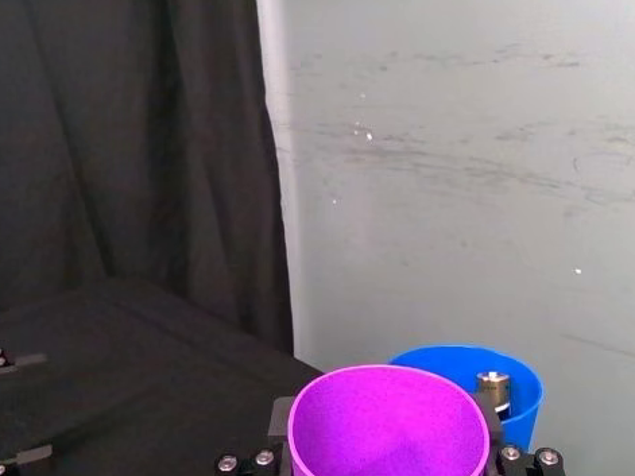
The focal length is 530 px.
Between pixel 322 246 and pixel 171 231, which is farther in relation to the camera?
pixel 322 246

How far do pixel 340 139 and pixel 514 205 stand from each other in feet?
0.988

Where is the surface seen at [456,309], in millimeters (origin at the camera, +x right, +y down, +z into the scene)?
(203, 104, 764)

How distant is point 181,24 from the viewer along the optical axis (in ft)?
2.616

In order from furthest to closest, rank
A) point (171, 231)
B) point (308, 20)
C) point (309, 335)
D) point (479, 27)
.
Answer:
point (309, 335) → point (171, 231) → point (308, 20) → point (479, 27)

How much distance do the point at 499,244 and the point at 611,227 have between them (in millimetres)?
142

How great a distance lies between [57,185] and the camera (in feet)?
2.500

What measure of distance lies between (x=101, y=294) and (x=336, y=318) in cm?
40.3

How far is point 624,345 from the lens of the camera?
595 millimetres

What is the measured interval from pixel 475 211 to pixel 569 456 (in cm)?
35.6

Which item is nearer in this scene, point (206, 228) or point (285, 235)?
point (206, 228)

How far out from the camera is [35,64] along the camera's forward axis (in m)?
0.707

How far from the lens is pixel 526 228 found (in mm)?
644

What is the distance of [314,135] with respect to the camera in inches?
34.32

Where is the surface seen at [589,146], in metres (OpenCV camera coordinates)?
(0.295, -0.099, 0.560)

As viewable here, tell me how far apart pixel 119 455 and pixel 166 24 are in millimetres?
600

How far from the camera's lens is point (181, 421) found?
490 millimetres

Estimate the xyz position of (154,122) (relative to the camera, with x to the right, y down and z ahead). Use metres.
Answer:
(-0.246, -0.175, 0.815)

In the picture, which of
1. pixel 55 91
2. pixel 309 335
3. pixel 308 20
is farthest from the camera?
pixel 309 335

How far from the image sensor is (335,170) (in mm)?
861

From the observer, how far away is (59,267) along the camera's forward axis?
797 mm

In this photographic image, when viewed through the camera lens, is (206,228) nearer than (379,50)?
No

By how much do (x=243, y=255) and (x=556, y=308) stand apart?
1.686ft
